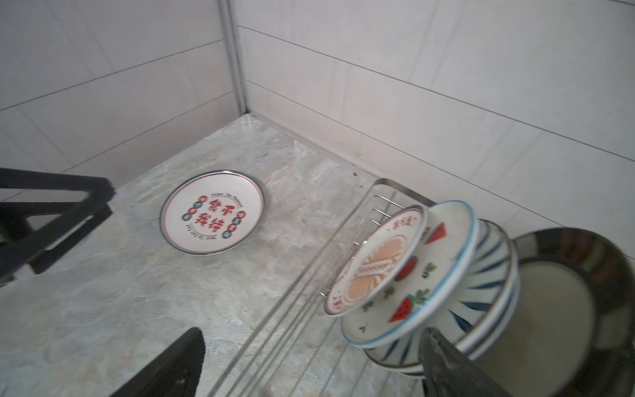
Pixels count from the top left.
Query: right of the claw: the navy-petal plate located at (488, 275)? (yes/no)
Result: yes
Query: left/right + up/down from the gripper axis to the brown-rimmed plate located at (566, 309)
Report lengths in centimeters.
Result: 21.8 right; 6.1 down
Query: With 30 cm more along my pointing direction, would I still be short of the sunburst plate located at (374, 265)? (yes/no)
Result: no
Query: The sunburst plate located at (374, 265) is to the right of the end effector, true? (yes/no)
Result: yes
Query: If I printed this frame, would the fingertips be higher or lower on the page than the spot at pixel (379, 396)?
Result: higher
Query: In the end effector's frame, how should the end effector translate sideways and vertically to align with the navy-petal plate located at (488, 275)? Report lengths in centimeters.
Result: 16.5 right; 4.7 down
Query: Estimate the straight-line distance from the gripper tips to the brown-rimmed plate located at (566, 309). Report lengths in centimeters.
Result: 23.7
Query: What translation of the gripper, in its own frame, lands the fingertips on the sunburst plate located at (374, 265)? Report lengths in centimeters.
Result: 9.7 right; 10.7 down; 17.8 forward
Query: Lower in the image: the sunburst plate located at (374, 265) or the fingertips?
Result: the fingertips
